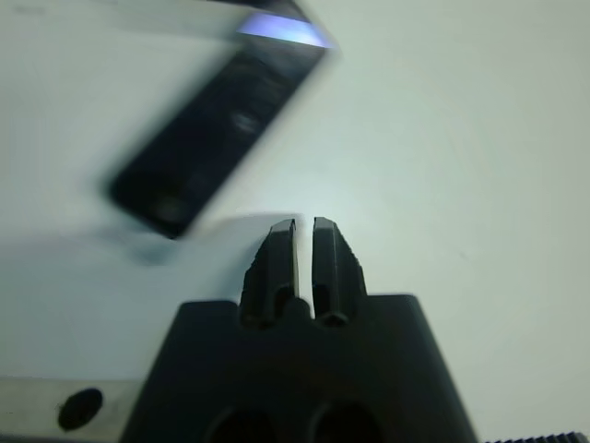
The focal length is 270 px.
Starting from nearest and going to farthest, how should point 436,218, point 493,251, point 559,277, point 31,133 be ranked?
point 31,133, point 436,218, point 493,251, point 559,277

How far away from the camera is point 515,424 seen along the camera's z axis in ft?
0.80

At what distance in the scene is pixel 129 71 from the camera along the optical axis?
88 millimetres

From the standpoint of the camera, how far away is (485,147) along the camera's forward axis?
173mm

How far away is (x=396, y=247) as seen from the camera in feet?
0.49

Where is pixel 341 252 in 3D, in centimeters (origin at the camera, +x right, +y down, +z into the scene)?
(1.2, 0.5, 8.9)

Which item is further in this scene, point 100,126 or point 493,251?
point 493,251

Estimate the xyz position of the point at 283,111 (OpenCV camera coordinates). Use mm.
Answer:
(-9, -52, 113)

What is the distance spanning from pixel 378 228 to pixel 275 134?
0.07 metres

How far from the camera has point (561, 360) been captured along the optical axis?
27.1cm

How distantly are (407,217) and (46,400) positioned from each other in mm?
168

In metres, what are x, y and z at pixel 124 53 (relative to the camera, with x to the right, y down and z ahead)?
(-0.058, -0.059, 0.087)

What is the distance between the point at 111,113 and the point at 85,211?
33 millimetres

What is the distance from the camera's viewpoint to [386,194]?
14.2 cm

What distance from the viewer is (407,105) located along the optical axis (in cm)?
14.1

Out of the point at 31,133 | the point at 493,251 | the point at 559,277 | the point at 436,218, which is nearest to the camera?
the point at 31,133

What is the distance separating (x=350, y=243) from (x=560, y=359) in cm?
29.5

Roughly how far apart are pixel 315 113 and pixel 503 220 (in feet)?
0.52

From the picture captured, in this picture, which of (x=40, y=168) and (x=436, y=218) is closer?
(x=40, y=168)

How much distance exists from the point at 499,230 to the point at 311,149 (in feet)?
0.51

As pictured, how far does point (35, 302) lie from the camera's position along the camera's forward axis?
8.4cm

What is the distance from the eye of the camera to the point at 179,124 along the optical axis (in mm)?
97
